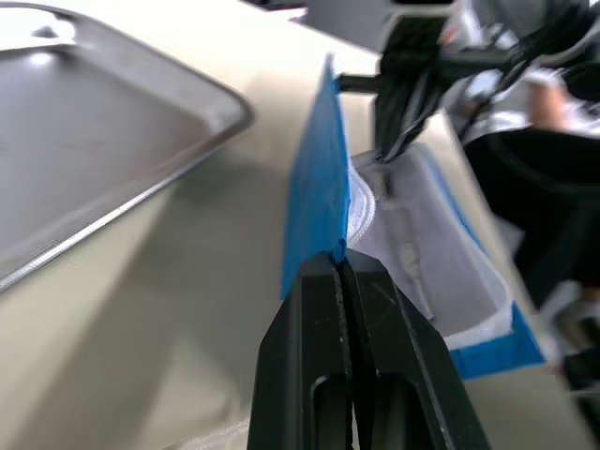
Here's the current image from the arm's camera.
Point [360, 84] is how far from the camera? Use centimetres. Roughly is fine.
25 centimetres.
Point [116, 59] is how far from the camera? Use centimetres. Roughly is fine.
31 centimetres.
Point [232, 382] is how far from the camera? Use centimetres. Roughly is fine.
14 centimetres.
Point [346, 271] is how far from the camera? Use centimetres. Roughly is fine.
8 centimetres.
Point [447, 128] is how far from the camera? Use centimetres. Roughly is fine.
47 centimetres.
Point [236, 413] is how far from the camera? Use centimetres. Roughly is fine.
13 centimetres.
